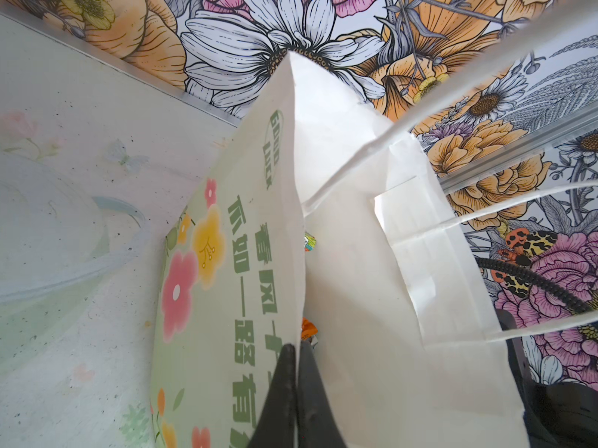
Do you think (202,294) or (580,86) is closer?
(202,294)

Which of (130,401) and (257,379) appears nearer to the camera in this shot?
(257,379)

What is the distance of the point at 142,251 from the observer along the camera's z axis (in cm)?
29.0

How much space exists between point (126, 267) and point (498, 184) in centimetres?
82.6

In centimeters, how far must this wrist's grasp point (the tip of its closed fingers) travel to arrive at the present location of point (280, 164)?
7.5

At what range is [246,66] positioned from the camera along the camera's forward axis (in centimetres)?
39.7

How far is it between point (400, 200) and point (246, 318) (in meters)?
0.14

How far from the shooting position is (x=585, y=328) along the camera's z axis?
0.52m

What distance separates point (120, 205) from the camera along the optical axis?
290mm

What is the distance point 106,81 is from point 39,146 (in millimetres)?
124

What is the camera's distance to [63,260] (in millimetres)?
244

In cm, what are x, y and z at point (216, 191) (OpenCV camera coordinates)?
(-5.8, -2.2, 17.6)

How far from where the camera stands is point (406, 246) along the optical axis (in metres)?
0.20

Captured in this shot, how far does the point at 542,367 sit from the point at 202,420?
29.15 inches

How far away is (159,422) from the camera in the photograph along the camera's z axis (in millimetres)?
215

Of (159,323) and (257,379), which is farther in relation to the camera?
(159,323)

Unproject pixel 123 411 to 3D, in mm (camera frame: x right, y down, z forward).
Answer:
(-162, 162, 237)

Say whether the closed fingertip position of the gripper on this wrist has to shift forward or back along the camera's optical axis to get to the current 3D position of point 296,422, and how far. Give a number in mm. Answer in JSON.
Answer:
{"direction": "back", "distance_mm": 26}

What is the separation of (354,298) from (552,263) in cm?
62.3

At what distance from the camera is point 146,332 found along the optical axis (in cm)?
26.7

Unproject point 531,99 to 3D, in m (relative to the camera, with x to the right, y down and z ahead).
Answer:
(0.480, -0.240, 0.515)

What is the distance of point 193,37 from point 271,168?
35.5cm

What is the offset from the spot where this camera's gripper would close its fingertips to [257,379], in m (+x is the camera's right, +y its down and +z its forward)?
(-0.015, 0.010, 0.007)

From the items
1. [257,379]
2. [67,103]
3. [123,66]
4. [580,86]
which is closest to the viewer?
[257,379]

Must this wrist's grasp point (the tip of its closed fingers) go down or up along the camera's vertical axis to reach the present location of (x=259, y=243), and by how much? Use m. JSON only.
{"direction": "up", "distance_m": 0.039}

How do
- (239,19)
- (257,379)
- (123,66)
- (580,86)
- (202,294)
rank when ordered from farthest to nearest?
(580,86)
(123,66)
(239,19)
(202,294)
(257,379)

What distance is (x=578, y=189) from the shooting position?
1.824 feet
